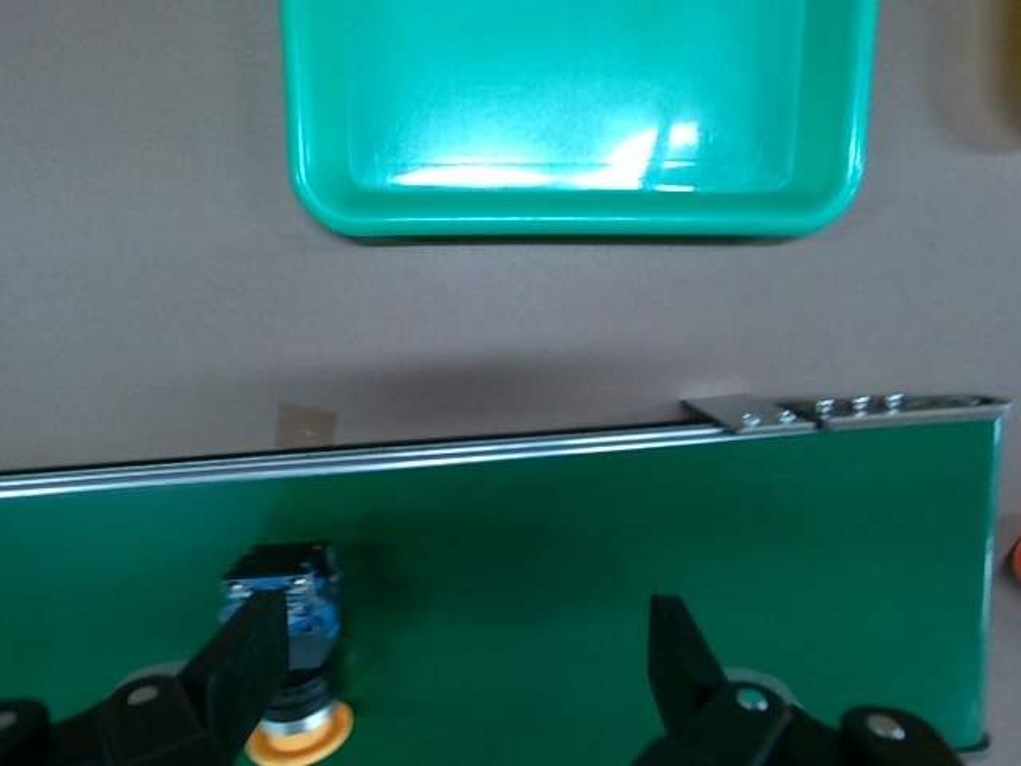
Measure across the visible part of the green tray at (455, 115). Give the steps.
Real span ≈ 25.2 cm
Edge pixels: (287, 118), (865, 118)
Apparent span = 865 − 287 = 578 px
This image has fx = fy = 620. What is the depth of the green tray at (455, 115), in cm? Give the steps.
Distance from the camera = focal length × real span ÷ apparent span = 620 × 25.2 ÷ 578 = 27.0 cm
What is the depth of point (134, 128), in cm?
28.5
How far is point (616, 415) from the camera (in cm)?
31.2
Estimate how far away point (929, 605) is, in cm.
25.8
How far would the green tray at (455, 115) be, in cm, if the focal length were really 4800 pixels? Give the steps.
Distance from the camera = focal length × real span ÷ apparent span = 4800 × 25.2 ÷ 578 = 209.3 cm
